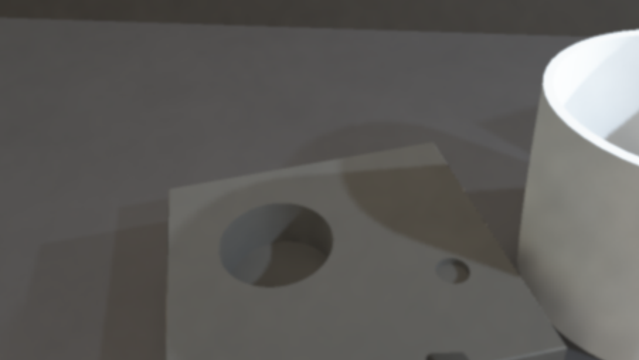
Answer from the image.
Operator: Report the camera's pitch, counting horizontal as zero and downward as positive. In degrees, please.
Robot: approximately 40°
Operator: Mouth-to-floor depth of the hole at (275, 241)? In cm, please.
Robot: approximately 2 centimeters
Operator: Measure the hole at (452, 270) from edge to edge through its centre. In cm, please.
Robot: approximately 1 centimeter
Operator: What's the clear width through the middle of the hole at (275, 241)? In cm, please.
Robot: approximately 4 centimeters
